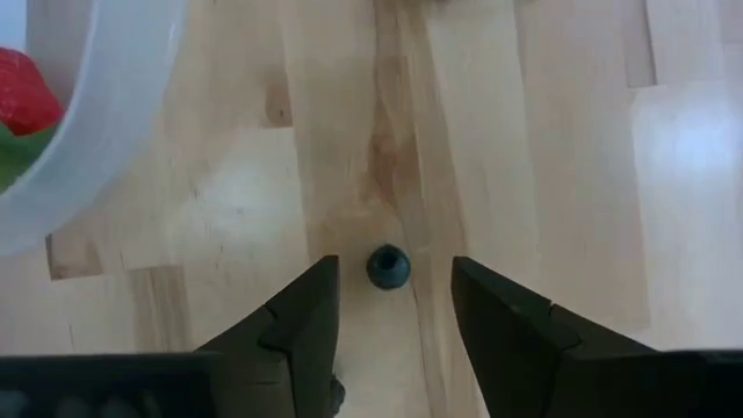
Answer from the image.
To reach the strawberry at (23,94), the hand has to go left.
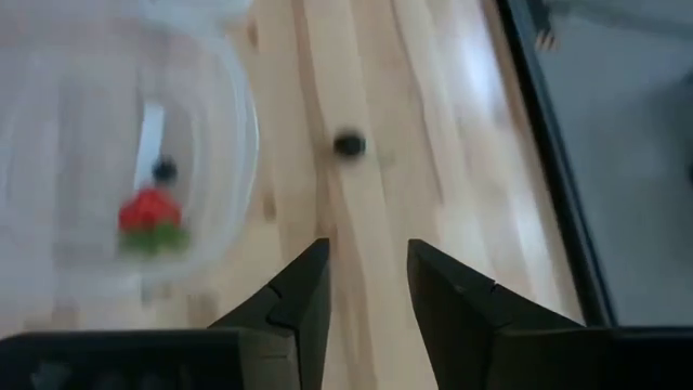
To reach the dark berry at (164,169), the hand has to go left.
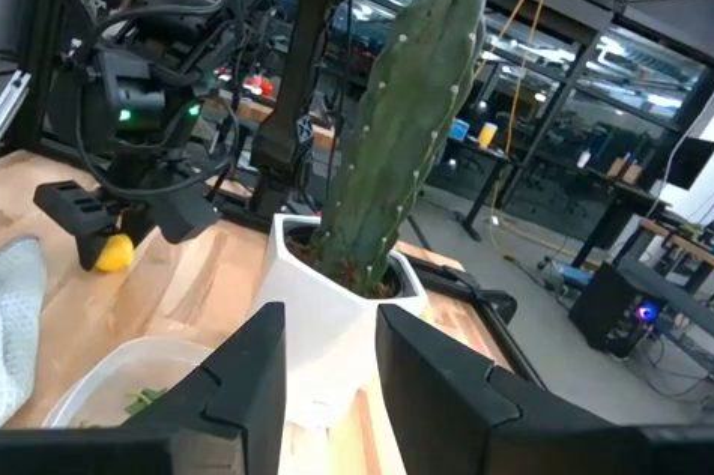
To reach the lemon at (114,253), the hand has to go left.
